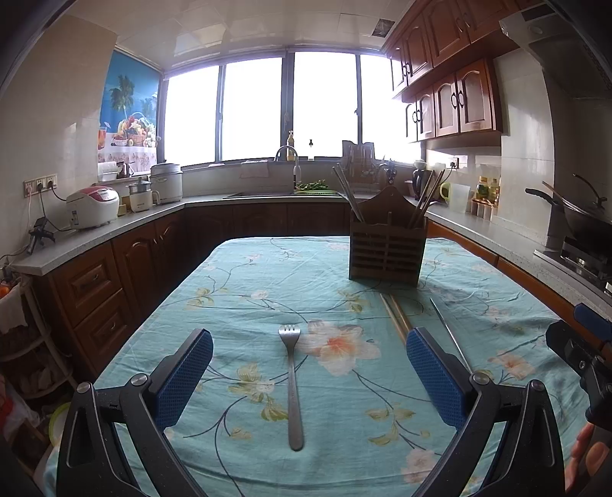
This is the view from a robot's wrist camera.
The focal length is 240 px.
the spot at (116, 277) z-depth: 85 centimetres.
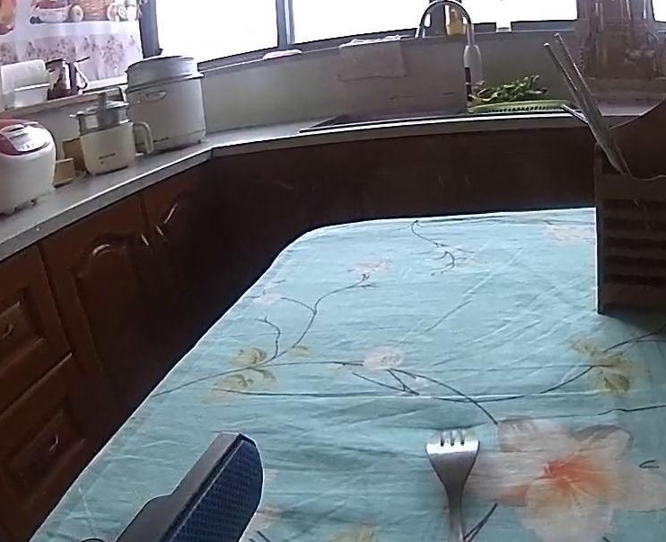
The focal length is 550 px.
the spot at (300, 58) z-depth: 206 centimetres.
